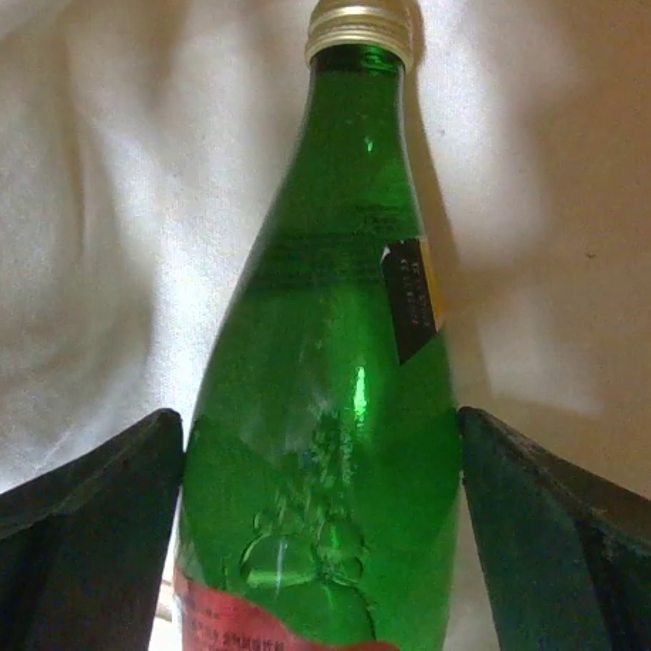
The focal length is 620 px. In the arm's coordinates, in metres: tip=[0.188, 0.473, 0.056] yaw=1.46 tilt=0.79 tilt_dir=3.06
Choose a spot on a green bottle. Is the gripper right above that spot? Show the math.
Green bottle: at (317, 529)
Going straight down, the gripper lands at: (323, 427)
Error right in the image ≈ 0.000 m
Error up in the image ≈ -0.014 m
Image right, in the arm's axes = (cos(yaw), sin(yaw)) = (cos(1.46), sin(1.46)) = (0.111, 0.994)
Image up, in the arm's axes = (-sin(yaw), cos(yaw)) = (-0.994, 0.111)
Move = error right × image right + error up × image up = 0.000 × (0.111, 0.994) + (-0.014) × (-0.994, 0.111) = (0.014, -0.002) m
Target = tip + move = (0.188, 0.473) + (0.014, -0.002) = (0.202, 0.471) m
Length of the move = √(0.014² + (-0.002)²) = 0.014 m
Lined up (within 0.02 m)? 0.014 < 0.02, so yes
